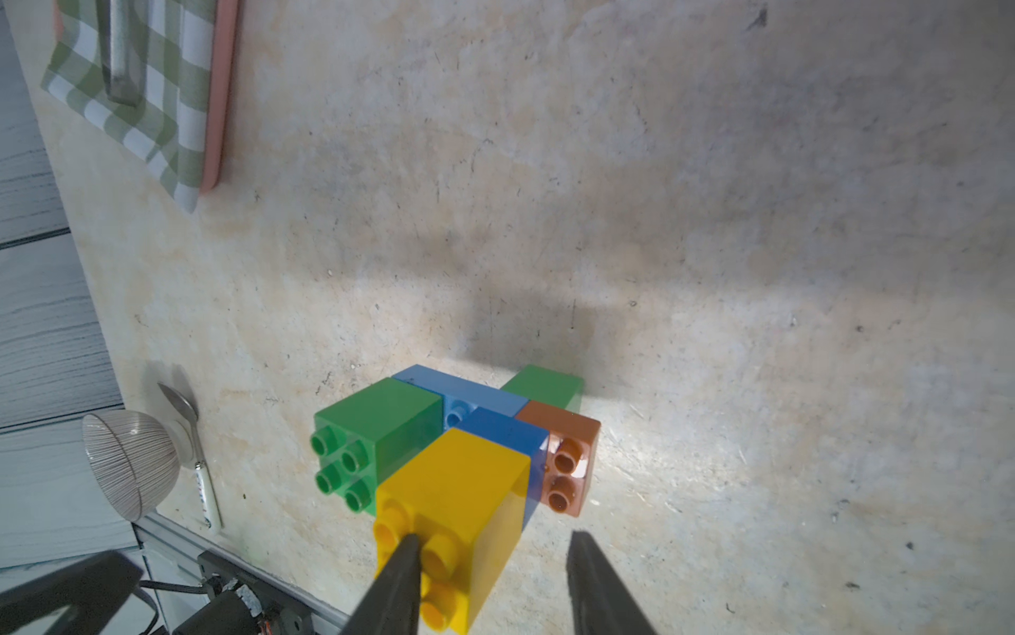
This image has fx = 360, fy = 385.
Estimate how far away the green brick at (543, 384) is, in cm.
17.5
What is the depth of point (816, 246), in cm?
13.5
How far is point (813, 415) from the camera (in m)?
0.147
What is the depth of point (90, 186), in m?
0.391
